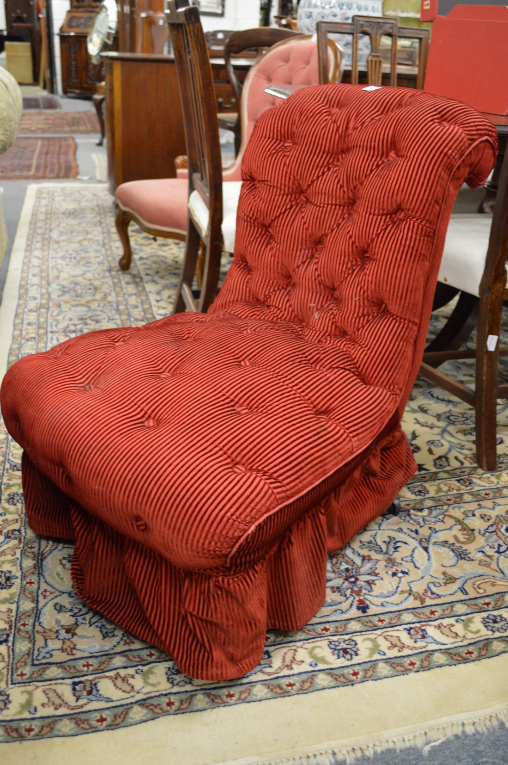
[INFO] the pink tufted chair back at (282, 74) length: 0.6 m.
[INFO] the wooden sideboard at (141, 117) camera distance: 4.5 m.
